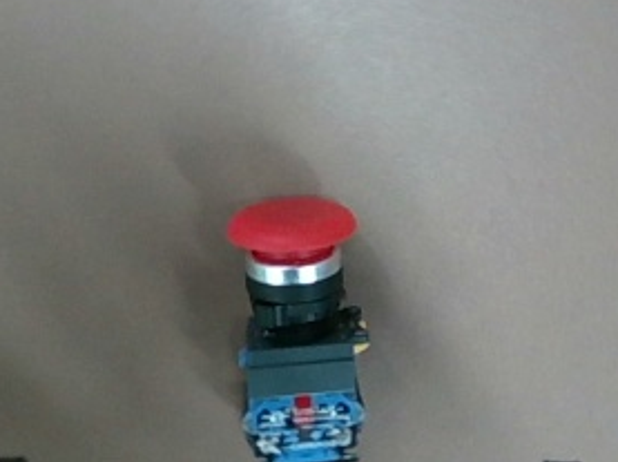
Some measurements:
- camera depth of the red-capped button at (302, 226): 25.2 cm
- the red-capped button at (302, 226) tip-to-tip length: 3.7 cm
